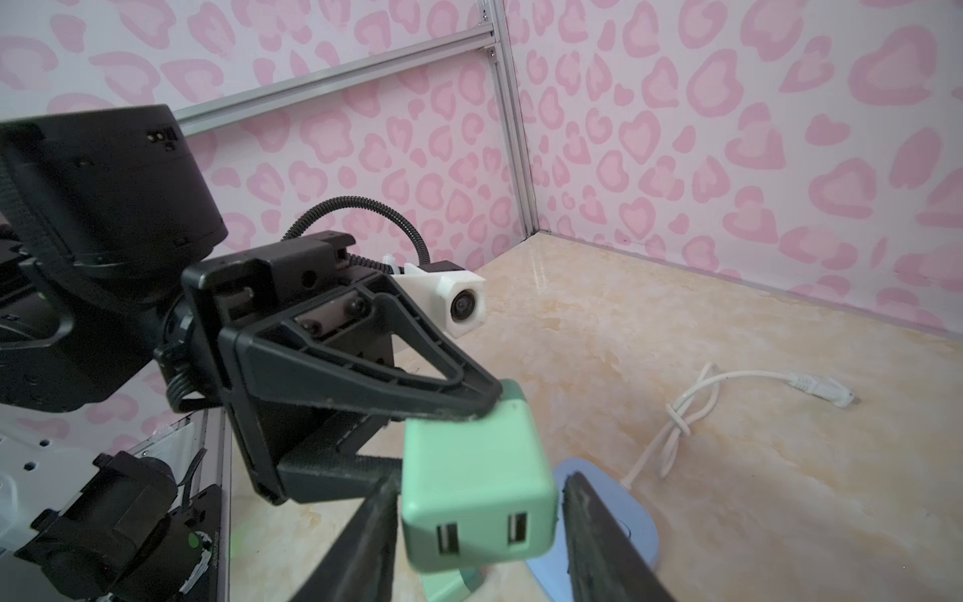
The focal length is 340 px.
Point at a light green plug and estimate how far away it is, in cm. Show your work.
Position in the image: (479, 492)
Edge pixels: (401, 488), (548, 464)
Size in pixels = √((548 - 401)² + (488 - 464)²) = 149 px
Real size ≈ 3.8 cm
Distance = focal length · real size / size in pixels = 340 · 3.8 / 149 = 8.7 cm
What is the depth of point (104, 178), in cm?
13.0
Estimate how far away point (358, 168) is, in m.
0.63
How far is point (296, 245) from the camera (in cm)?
13.5
